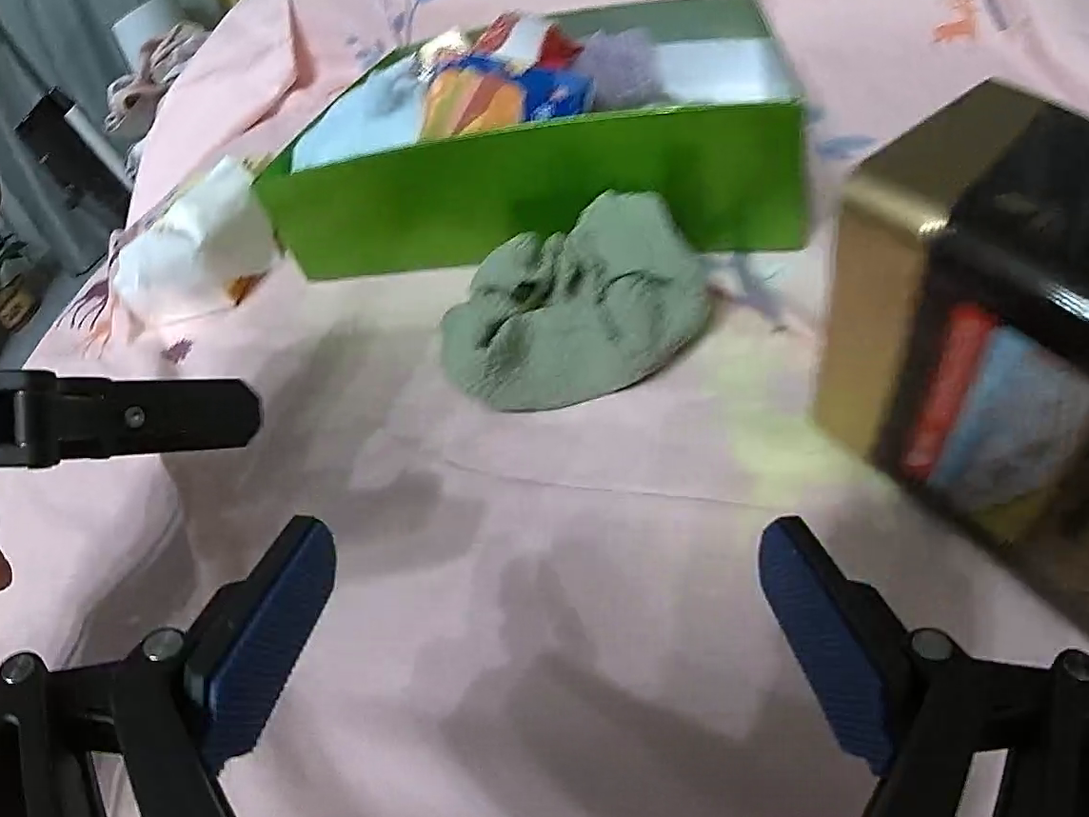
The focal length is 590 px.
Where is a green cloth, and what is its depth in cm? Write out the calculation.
Location: (564, 320)
Opposite edges: (446, 373), (692, 252)
Apparent size = sqrt((692 - 446)^2 + (373 - 252)^2) = 274 px
Real size: about 9.9 cm
Distance = focal length * real size / apparent size = 590 * 9.9 / 274 = 21.3 cm
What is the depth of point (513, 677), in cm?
14.3
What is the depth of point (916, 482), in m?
0.138
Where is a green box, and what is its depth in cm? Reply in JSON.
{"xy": [728, 165], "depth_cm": 21.4}
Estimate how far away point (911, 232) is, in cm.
10.4
